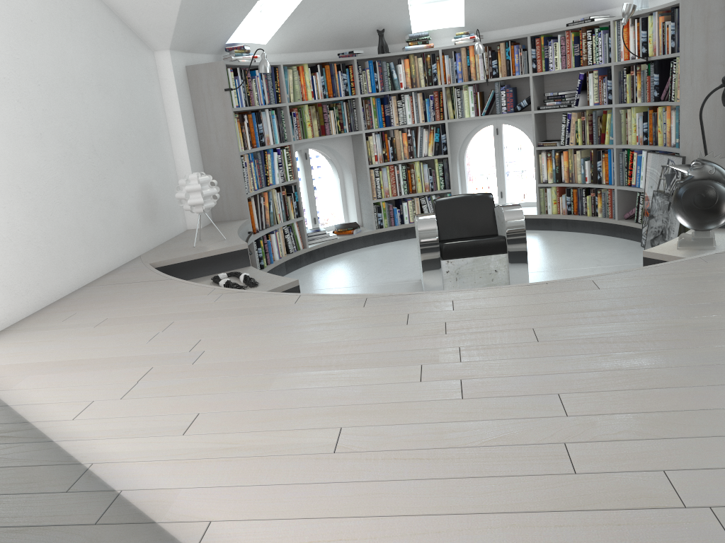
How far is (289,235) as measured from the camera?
638cm

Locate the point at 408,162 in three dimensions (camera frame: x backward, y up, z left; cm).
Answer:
(-732, 106, -54)

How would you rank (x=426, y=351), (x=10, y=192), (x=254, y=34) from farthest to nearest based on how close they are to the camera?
1. (x=254, y=34)
2. (x=10, y=192)
3. (x=426, y=351)

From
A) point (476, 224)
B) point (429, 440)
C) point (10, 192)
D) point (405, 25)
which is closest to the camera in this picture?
point (429, 440)

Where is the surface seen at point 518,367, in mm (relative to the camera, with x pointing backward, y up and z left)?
(-2007, -367, -499)

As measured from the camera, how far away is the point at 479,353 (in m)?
2.15

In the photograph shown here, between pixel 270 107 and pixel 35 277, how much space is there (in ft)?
10.9

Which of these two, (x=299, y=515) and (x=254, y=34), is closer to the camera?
(x=299, y=515)

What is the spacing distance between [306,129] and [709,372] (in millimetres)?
5231

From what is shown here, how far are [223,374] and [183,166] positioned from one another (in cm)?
341

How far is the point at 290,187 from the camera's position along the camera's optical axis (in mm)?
6412

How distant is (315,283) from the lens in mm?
5844

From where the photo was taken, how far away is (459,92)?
6880 mm

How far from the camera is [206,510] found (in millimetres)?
1464

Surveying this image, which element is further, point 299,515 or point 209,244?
point 209,244

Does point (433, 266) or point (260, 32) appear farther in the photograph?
point (260, 32)

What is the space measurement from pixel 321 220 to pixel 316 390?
82.8 ft

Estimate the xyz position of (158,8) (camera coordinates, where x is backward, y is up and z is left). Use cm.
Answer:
(-447, 174, 145)

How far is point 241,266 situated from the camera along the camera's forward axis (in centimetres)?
453

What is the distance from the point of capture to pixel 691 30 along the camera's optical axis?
4.82 meters

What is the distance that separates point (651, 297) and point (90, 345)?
7.67 ft

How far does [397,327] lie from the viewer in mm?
2491

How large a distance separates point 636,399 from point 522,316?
2.46ft
